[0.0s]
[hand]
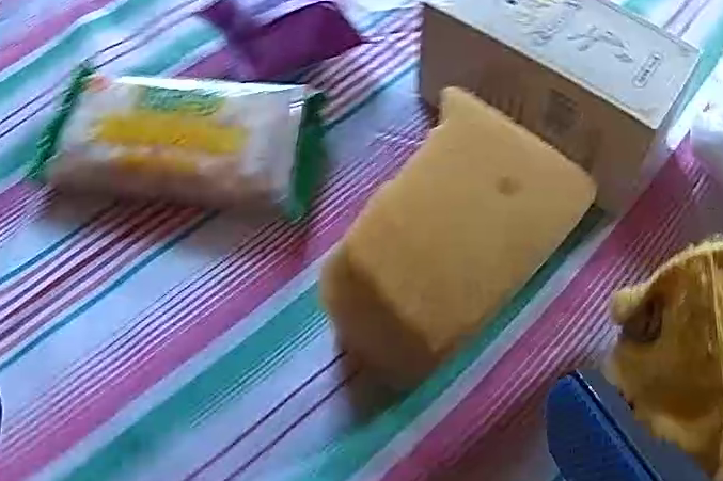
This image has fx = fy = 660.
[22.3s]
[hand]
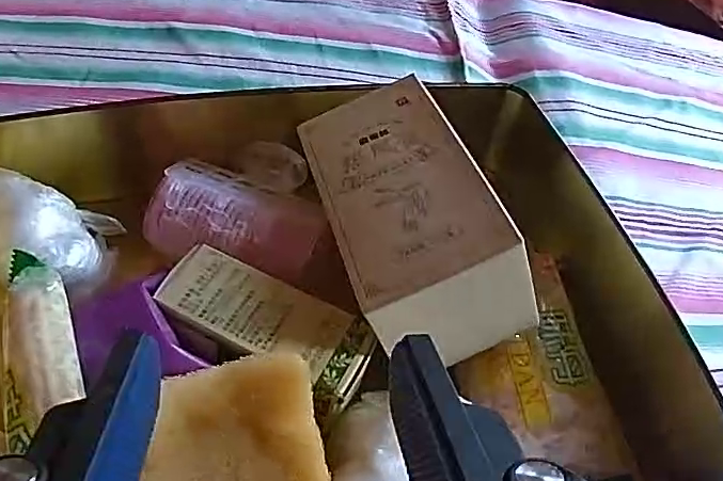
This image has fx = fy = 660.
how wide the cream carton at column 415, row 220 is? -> approx. 51 millimeters
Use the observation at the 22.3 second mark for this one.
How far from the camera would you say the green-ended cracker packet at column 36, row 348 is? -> approx. 170 millimeters
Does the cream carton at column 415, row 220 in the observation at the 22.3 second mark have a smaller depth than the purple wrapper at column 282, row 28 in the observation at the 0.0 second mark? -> yep
